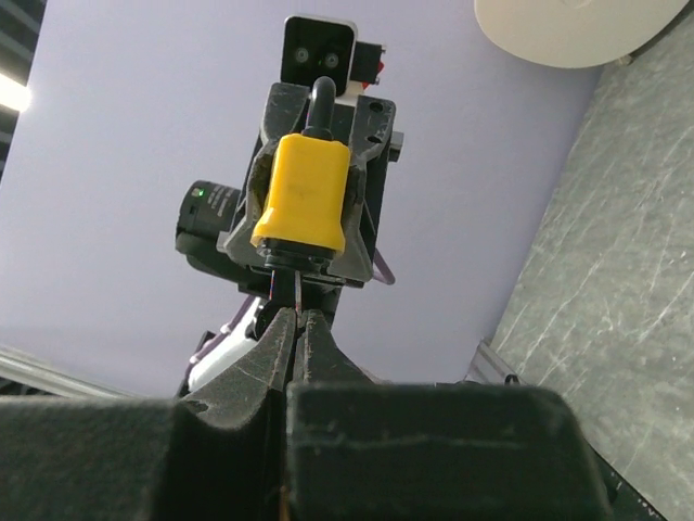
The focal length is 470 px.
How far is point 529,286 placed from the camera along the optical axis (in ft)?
2.408

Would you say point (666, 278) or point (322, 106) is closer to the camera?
point (322, 106)

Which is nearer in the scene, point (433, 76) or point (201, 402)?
point (201, 402)

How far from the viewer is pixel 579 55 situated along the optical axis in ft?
2.138

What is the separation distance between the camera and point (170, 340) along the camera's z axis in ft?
2.601

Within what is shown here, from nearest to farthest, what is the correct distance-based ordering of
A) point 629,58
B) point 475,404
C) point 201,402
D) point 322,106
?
point 475,404 < point 201,402 < point 322,106 < point 629,58

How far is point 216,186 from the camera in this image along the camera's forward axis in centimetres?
32.5

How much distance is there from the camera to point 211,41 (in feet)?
2.382

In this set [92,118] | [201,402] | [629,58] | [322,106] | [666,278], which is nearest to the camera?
[201,402]

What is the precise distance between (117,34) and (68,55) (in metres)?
0.088

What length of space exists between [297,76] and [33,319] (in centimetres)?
74.5

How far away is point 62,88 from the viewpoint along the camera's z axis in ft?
2.390

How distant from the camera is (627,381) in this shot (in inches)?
18.75

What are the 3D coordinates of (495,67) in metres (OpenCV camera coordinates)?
(0.232, -0.304, 0.751)

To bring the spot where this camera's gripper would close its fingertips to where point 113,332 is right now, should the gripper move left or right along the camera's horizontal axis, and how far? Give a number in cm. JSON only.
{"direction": "left", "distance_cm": 38.9}

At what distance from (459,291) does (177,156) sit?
0.517 m

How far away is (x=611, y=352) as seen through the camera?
0.513 metres

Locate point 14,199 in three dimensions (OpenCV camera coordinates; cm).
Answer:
(-55.4, -10.2, 74.8)

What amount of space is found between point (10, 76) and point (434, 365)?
2509mm

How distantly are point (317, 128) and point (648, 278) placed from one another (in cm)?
47.6

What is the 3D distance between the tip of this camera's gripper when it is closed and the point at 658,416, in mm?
418

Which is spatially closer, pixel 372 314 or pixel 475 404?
pixel 475 404

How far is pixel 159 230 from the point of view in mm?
766

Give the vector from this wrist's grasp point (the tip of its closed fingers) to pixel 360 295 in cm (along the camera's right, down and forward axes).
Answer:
(3.5, 4.1, 64.8)

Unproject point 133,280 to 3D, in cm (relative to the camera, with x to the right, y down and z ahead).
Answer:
(-36.1, 3.4, 77.5)

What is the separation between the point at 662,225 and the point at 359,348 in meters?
0.474

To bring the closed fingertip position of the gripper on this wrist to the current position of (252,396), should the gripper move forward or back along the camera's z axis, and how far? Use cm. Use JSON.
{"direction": "back", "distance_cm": 7.2}
